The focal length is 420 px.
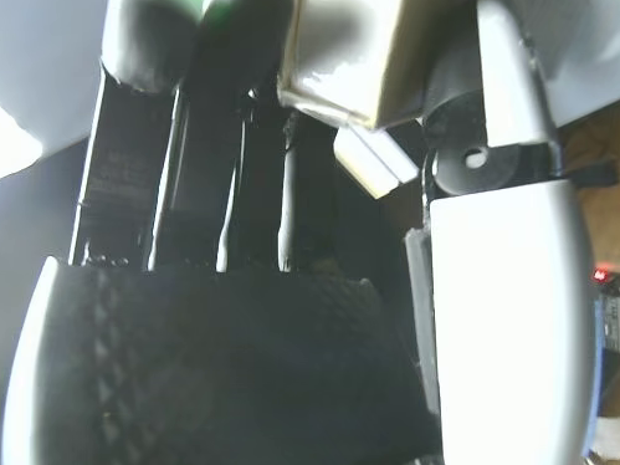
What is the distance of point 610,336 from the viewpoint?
0.801m

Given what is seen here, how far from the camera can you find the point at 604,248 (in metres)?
0.764

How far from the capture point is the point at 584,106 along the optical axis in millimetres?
558

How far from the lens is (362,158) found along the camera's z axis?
0.506 m
